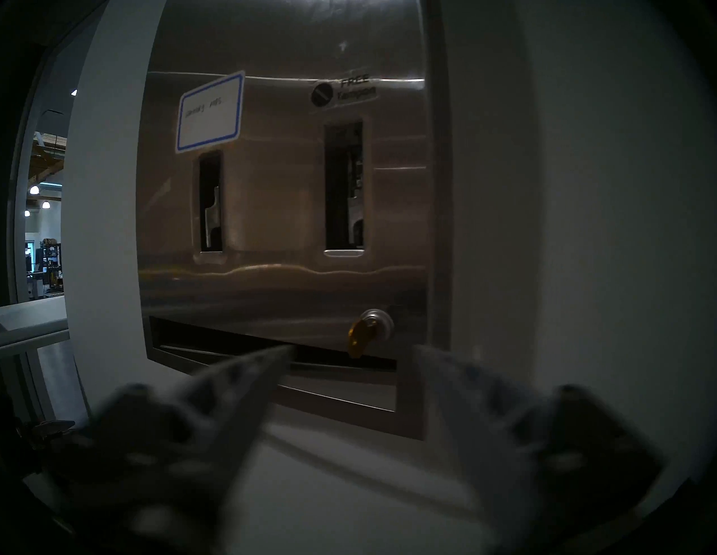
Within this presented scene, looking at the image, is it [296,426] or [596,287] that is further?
[296,426]

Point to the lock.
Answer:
(373, 321)

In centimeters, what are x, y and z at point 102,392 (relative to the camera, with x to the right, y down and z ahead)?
(-43.6, 19.8, 37.9)

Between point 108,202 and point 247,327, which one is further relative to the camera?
point 108,202

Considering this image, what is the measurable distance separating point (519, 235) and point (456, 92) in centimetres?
14.7

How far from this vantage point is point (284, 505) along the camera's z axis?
32.6cm

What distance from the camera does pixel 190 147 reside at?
0.763 ft

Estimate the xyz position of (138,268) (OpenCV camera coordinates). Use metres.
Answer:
(-0.235, -0.009, 0.263)

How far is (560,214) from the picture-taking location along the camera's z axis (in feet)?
0.770

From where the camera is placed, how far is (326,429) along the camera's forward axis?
0.302 meters

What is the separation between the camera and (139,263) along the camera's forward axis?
0.262 metres

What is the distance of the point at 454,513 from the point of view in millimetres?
284

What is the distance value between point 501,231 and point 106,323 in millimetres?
544

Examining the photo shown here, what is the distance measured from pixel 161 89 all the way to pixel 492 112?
0.332 metres

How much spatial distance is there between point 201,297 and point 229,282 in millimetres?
37

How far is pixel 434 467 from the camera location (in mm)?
283

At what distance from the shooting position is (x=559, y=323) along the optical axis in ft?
0.804
